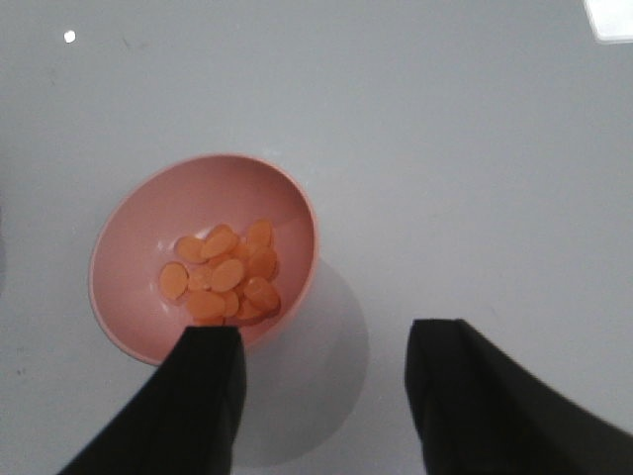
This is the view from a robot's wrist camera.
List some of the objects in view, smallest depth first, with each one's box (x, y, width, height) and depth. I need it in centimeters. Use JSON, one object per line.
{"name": "orange carrot slice", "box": [194, 317, 32, 10], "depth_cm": 30.1}
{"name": "orange carrot slice", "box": [235, 300, 28, 21], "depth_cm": 30.2}
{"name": "orange carrot slice", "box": [221, 291, 19, 26], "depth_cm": 30.5}
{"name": "orange carrot slice", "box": [244, 276, 36, 36], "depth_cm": 30.5}
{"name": "orange carrot slice", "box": [186, 290, 40, 30], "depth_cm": 30.7}
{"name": "orange carrot slice", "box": [211, 258, 33, 35], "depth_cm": 31.0}
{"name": "orange carrot slice", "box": [247, 246, 30, 33], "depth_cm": 31.7}
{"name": "orange carrot slice", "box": [207, 253, 23, 16], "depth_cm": 32.0}
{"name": "orange carrot slice", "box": [188, 265, 26, 26], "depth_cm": 32.2}
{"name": "orange carrot slice", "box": [230, 240, 21, 21], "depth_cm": 32.3}
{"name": "orange carrot slice", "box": [200, 229, 39, 29], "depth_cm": 32.4}
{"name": "orange carrot slice", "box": [159, 261, 29, 39], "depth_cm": 32.5}
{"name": "orange carrot slice", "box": [246, 219, 26, 27], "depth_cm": 32.9}
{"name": "orange carrot slice", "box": [175, 236, 32, 27], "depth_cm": 33.1}
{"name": "pink bowl", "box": [89, 154, 229, 210], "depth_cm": 33.3}

